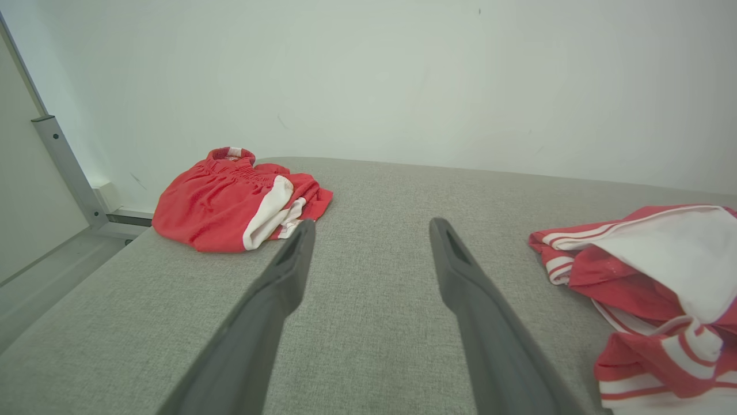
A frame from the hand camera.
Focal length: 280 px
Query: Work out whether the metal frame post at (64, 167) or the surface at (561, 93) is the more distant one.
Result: the metal frame post at (64, 167)
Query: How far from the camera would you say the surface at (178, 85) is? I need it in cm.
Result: around 63.4 centimetres
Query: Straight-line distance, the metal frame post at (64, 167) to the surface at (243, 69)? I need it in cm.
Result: around 51.9 centimetres
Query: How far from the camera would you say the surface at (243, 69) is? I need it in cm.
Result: around 60.2 centimetres
